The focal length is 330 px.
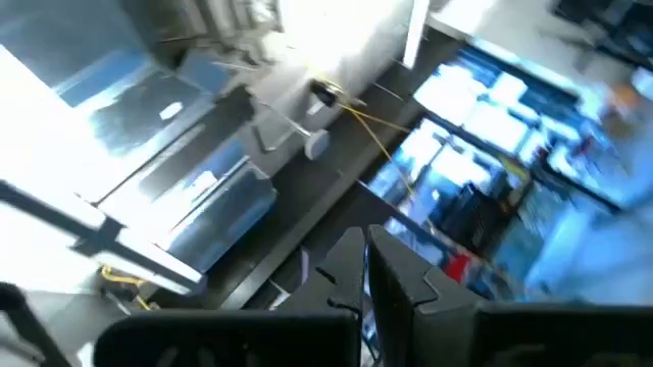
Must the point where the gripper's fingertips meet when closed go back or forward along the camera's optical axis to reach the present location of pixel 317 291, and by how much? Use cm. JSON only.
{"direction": "back", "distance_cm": 4.5}

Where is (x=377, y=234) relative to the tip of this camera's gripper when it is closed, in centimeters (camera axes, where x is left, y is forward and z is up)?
(-0.2, -1.3, 0.4)

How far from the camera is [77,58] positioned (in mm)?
1879

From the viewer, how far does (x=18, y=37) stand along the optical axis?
65.22 inches

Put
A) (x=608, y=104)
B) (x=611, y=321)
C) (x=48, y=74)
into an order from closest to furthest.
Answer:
(x=611, y=321)
(x=48, y=74)
(x=608, y=104)

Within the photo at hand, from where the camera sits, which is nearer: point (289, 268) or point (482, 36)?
point (289, 268)

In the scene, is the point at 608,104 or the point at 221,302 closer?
the point at 221,302

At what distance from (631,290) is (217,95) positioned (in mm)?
3313

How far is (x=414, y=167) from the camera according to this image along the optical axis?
4053mm

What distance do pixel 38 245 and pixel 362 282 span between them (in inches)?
118.74

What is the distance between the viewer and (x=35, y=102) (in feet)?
6.017

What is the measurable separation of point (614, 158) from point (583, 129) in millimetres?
527

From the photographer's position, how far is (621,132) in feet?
12.749

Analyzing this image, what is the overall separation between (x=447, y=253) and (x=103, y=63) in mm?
3526

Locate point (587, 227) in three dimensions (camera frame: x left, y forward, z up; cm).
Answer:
(-258.6, 335.4, -44.6)

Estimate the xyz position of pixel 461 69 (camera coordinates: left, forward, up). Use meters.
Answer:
(-1.735, 4.482, 1.553)

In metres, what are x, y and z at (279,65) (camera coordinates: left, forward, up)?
(0.494, 2.991, 1.071)

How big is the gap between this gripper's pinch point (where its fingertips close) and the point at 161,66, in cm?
259.0

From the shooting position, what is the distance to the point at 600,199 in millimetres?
3165

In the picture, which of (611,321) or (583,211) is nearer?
(611,321)

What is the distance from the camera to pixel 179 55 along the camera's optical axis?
7.533 ft

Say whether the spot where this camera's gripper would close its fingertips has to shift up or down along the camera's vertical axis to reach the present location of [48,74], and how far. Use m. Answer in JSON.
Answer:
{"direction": "up", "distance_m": 0.626}

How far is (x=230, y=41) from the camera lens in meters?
2.509

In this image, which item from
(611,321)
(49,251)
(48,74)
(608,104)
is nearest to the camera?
(611,321)

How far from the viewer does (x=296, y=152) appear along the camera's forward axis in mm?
3981

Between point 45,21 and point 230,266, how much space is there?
2.605 metres

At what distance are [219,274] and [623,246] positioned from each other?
3.689m
